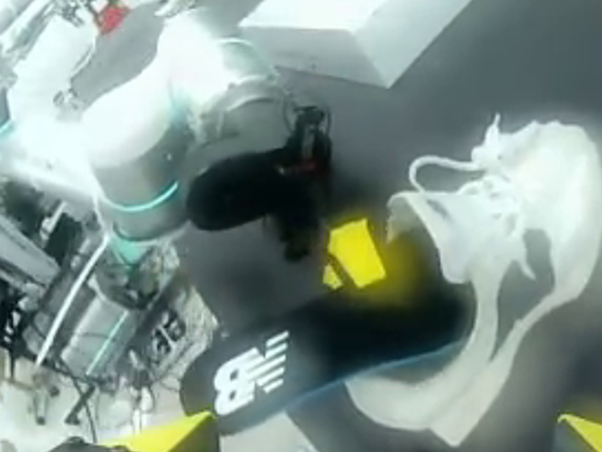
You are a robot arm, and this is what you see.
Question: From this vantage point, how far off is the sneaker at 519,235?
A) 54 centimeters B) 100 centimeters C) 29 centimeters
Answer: C) 29 centimeters

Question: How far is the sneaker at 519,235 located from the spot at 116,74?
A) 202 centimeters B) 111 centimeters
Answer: A) 202 centimeters

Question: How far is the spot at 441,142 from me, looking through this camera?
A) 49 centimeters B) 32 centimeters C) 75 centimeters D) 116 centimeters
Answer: A) 49 centimeters

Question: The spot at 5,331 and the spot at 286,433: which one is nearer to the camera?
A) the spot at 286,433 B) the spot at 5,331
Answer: A) the spot at 286,433

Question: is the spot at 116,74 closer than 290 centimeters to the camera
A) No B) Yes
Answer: B) Yes

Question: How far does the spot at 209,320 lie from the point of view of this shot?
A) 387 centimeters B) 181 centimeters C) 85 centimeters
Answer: B) 181 centimeters

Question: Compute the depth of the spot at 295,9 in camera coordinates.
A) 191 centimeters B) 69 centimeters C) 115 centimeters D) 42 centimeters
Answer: B) 69 centimeters

